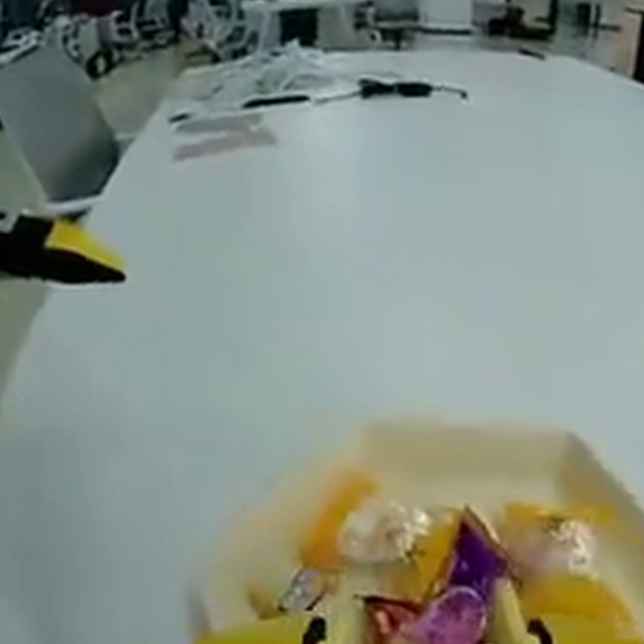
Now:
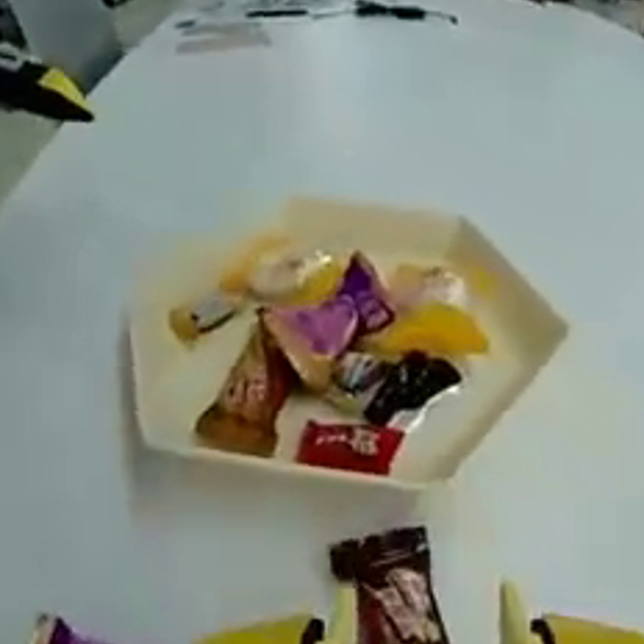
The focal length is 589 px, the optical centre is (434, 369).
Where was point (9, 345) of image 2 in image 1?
[56, 624]
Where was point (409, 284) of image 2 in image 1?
[526, 536]
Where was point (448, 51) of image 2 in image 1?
[457, 132]
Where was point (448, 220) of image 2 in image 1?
[552, 439]
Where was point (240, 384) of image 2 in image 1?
out of view
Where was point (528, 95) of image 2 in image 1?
[568, 195]
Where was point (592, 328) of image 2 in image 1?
out of view
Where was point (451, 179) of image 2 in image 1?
[520, 339]
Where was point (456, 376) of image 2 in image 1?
out of view
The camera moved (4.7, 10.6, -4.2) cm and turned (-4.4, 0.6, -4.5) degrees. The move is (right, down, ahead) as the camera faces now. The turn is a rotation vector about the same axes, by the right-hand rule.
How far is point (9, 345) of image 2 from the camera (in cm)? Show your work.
Match in image 1: (56, 624)
Lens distortion: too large to triangulate
Estimated depth ≈ 27.3 cm
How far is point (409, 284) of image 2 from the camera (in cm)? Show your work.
Match in image 1: (526, 536)
Lens distortion: too large to triangulate
Estimated depth ≈ 30.6 cm
